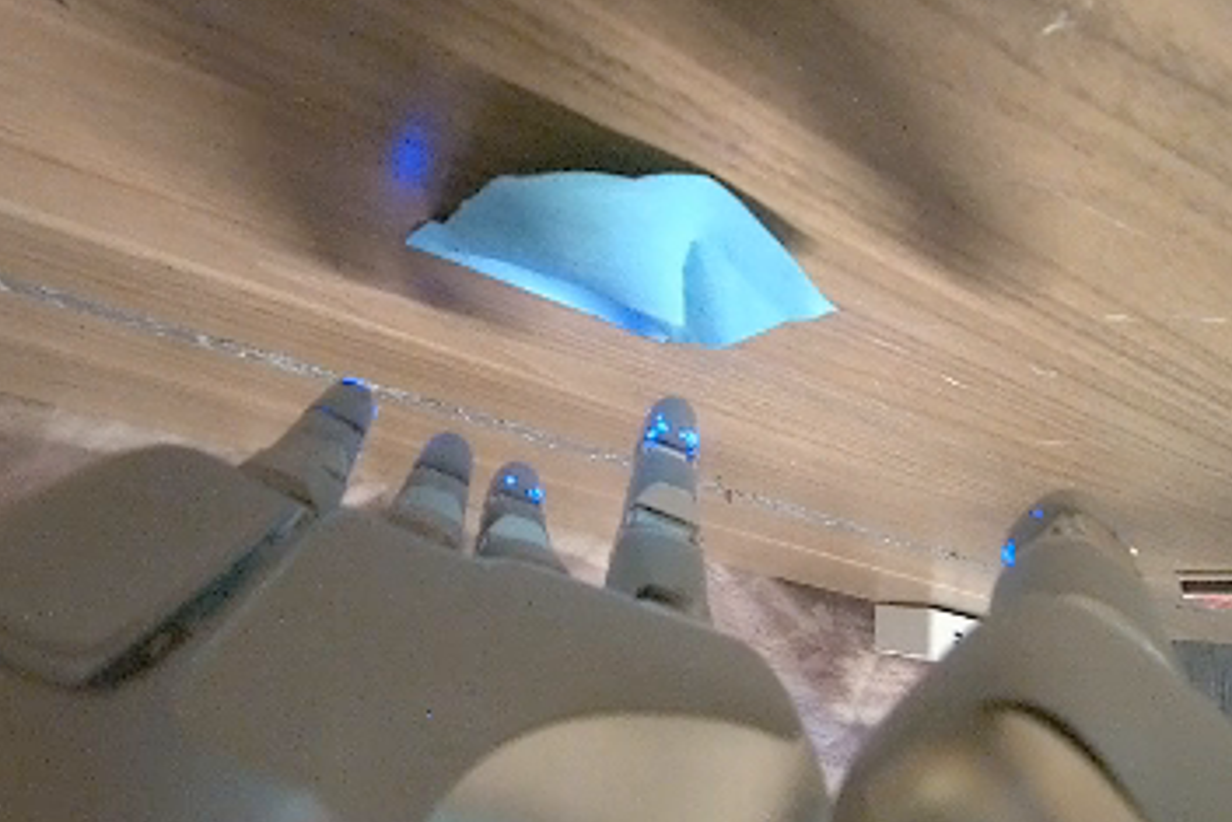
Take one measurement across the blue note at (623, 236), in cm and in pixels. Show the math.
Actual span ≈ 7.2 cm
Edge pixels: (488, 185), (825, 313)
Span in pixels = √((825 - 488)² + (313 - 185)²) = 360 px
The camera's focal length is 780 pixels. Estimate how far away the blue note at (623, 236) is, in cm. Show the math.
Distance from the camera = focal length × actual span / span in pixels = 780 × 7.2 / 360 = 15.6 cm
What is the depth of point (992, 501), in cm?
33.9
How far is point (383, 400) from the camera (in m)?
0.338
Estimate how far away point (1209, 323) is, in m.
0.166
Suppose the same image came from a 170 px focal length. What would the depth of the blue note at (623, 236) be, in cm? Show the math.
Distance from the camera = focal length × actual span / span in pixels = 170 × 7.2 / 360 = 3.4 cm
